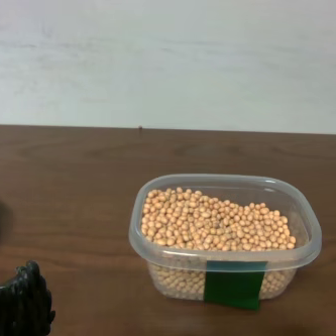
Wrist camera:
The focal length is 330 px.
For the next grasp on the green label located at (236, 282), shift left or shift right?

right

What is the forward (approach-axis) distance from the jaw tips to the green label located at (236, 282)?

13.4 cm

